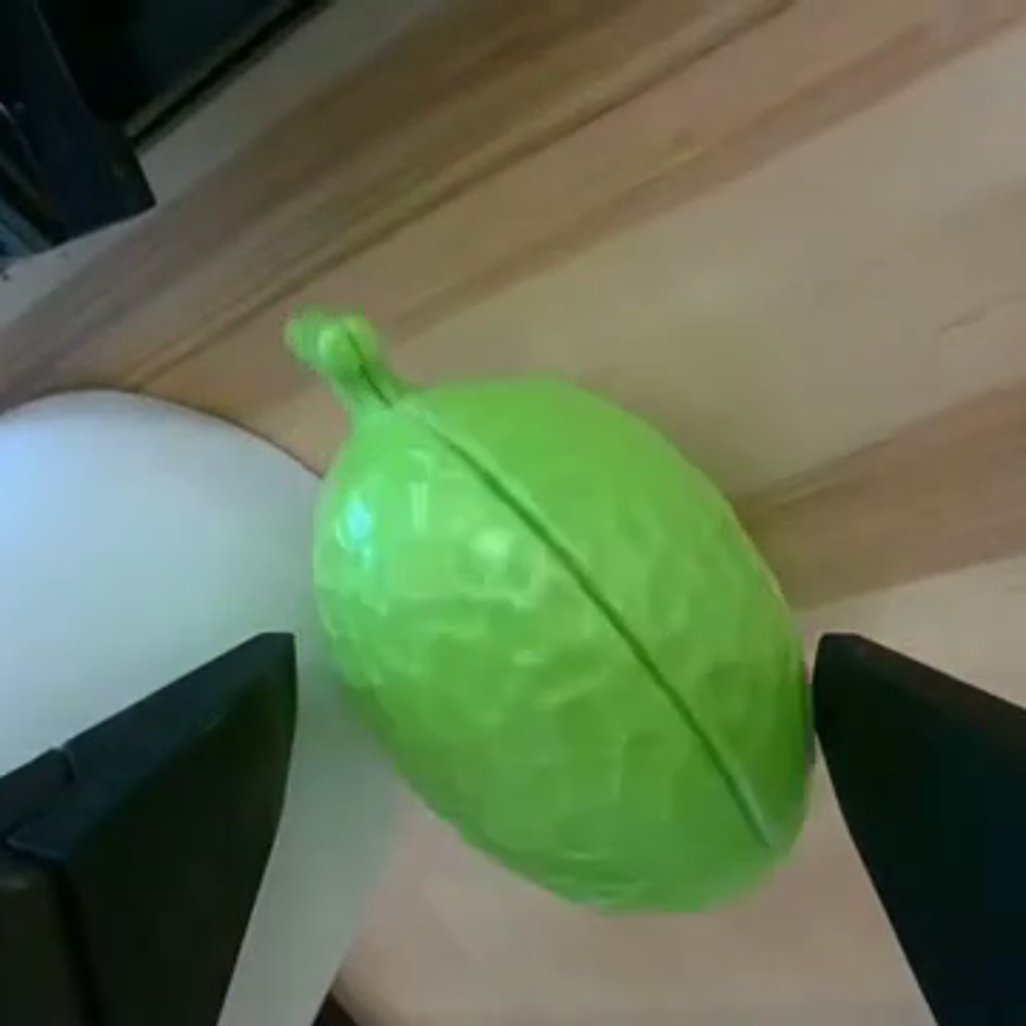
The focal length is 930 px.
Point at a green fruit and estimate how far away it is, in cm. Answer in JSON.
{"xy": [560, 685], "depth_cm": 8.9}
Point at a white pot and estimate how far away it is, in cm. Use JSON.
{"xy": [1, 656], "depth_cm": 9.9}
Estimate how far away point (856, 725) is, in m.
0.097
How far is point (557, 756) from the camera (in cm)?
9.1
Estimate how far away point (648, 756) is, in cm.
9.0
